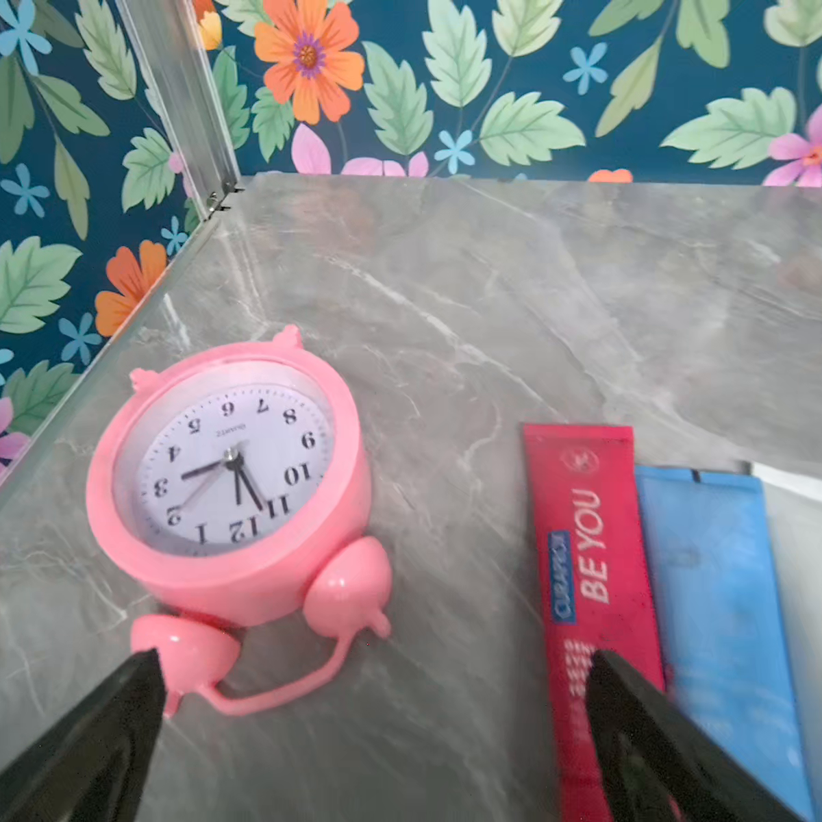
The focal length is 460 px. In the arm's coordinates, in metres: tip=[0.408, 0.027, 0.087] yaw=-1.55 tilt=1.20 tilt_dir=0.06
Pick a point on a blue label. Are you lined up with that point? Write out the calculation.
Blue label: pixel (562, 549)
Going straight down, the gripper lands at: (407, 737)
Gap right in the image ≈ 0.058 m
Gap up in the image ≈ 0.049 m
Image right, in the arm's axes = (cos(yaw), sin(yaw)) = (cos(-1.55), sin(-1.55)) = (0.021, -1.000)
Image up, in the arm's axes = (-sin(yaw), cos(yaw)) = (1.000, 0.021)
Move = gap right * image right + gap up * image up = 0.058 * (0.021, -1.000) + 0.049 * (1.000, 0.021) = (0.050, -0.057) m
Goal = tip + move = (0.408, 0.027) + (0.050, -0.057) = (0.458, -0.030) m
Distance to move = sqrt(0.050^2 + (-0.057)^2) = 0.076 m
Lined up (within 0.02 m)? 0.076 >= 0.02, so no
